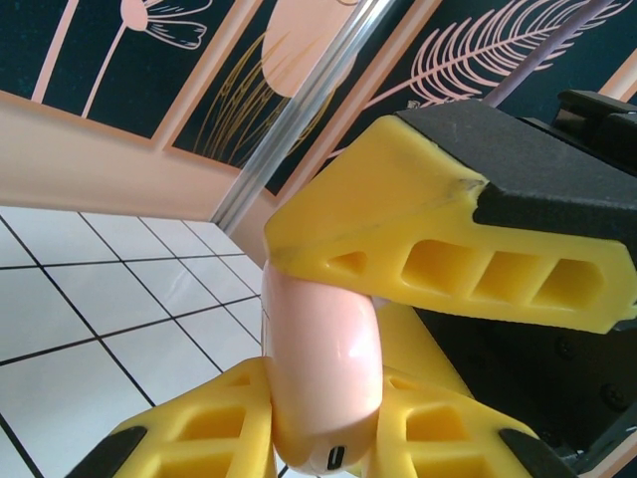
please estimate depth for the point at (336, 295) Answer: 2.8 inches
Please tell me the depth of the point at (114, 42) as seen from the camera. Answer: 17.1 inches
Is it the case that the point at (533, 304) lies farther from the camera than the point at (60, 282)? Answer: no
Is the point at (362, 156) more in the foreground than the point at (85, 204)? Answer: yes
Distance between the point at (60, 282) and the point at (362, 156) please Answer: 16.0 inches
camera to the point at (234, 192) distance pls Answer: 32.3 inches
